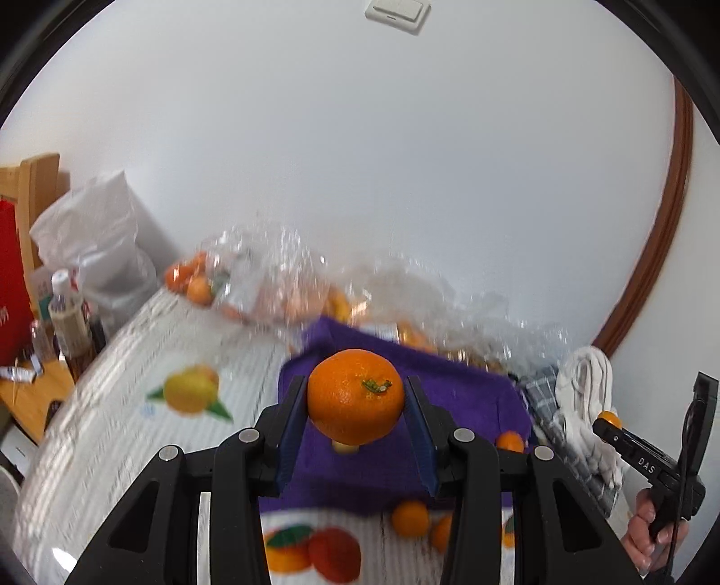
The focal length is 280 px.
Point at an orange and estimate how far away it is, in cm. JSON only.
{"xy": [356, 397], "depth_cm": 9.8}
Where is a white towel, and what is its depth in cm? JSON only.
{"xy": [583, 386], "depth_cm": 38.0}
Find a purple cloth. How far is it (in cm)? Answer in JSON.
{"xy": [366, 482], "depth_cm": 18.4}
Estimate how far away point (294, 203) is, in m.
0.40
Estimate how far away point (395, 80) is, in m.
0.30
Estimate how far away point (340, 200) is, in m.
0.40
